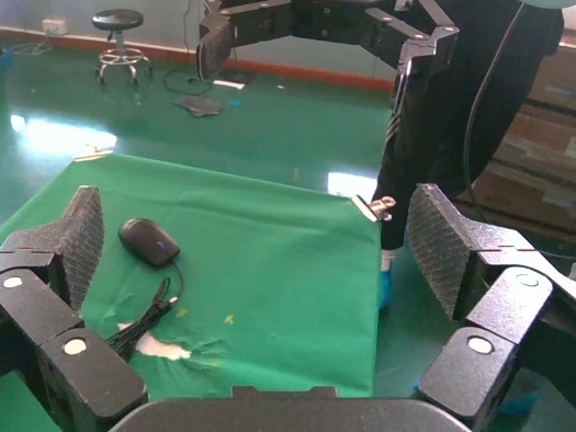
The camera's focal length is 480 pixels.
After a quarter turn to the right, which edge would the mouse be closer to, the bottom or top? Top.
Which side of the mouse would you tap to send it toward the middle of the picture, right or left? Left.
